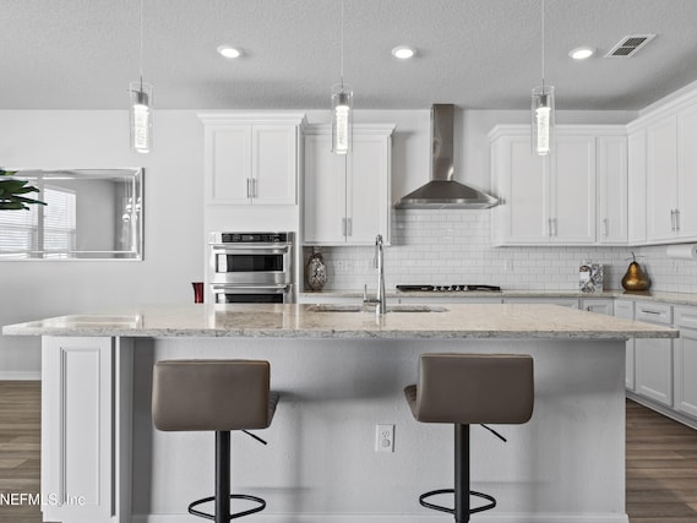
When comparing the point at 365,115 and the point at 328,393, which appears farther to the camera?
the point at 365,115

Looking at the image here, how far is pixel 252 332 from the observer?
199cm

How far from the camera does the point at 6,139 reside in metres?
5.23

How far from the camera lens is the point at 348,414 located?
2.38 metres

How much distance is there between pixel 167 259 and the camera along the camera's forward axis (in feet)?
17.3

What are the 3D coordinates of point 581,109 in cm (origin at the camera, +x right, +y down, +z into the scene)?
(227, -148, 523)

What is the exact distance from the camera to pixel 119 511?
223 cm

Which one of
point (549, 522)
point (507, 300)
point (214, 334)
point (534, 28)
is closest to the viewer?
point (214, 334)

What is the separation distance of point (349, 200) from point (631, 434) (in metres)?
2.85

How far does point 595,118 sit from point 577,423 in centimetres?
387

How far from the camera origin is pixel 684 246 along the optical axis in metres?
4.42

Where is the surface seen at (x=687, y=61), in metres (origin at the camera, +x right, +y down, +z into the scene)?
(2.50, -1.47, 3.97)

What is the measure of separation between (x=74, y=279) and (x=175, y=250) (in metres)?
1.06

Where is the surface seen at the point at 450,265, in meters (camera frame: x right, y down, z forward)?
(1.00, 0.04, 5.28)

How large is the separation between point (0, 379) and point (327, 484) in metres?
4.37

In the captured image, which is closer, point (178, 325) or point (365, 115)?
point (178, 325)

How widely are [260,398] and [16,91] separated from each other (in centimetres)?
431

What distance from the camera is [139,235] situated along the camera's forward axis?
5.25m

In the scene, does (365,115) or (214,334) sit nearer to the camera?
(214,334)

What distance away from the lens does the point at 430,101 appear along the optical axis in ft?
16.3

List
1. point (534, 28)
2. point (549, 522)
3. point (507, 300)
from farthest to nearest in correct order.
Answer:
1. point (507, 300)
2. point (534, 28)
3. point (549, 522)

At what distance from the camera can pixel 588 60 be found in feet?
13.0

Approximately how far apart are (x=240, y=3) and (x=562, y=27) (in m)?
2.01
